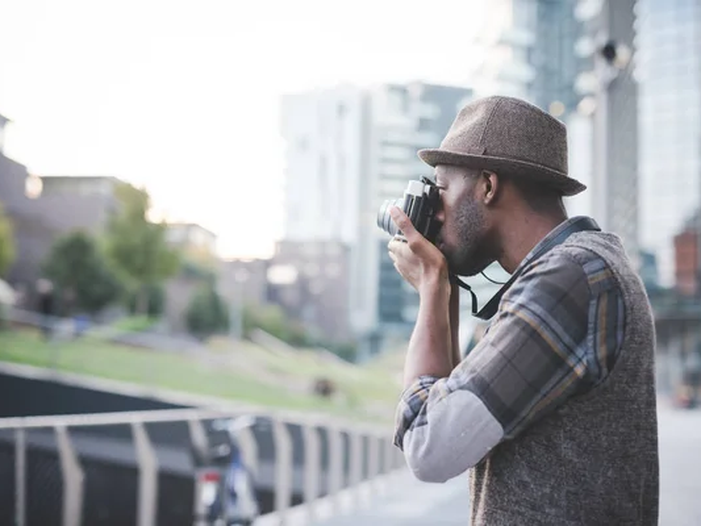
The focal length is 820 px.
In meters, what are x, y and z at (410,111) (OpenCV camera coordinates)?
(0.67, -1.69, 9.13)

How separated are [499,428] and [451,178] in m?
0.51

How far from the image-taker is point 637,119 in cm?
855

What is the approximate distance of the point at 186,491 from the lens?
7738mm

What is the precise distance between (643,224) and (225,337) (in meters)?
37.1

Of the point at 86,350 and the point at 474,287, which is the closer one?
the point at 474,287

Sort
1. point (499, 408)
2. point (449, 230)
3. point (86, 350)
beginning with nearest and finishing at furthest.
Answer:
point (499, 408), point (449, 230), point (86, 350)

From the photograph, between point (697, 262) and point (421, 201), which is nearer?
point (421, 201)

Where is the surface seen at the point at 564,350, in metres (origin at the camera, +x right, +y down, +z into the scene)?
(0.34, 0.14, 1.29)

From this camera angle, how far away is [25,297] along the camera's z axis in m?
43.9

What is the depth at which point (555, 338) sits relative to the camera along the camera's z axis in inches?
50.5

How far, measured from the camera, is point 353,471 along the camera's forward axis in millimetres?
9898

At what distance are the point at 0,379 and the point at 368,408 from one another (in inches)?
444

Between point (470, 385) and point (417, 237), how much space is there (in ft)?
1.17

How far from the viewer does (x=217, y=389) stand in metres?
26.2

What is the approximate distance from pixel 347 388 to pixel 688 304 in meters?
29.6

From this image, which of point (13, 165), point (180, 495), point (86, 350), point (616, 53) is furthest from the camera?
point (13, 165)

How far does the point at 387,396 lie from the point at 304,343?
106 feet

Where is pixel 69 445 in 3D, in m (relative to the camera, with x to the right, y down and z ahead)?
(-1.91, 1.23, 5.57)

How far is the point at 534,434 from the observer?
1.35m

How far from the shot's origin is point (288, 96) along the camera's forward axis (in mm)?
47027

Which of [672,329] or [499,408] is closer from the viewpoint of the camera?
[499,408]

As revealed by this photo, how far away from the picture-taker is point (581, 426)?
1.34m
